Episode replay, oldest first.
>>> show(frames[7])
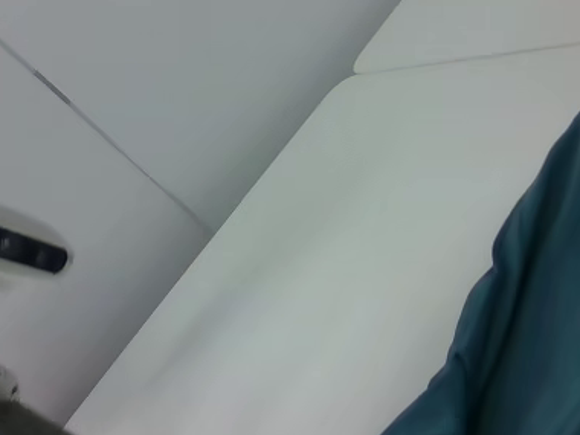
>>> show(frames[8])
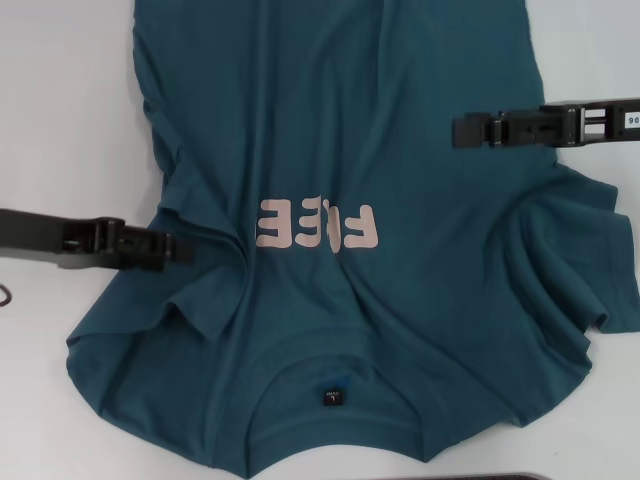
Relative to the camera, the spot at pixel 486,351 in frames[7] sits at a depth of 489 millimetres.
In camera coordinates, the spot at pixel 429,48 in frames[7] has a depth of 813 millimetres.
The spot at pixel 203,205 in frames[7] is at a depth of 939 millimetres.
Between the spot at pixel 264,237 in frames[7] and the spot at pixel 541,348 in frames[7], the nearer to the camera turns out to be the spot at pixel 541,348 in frames[7].
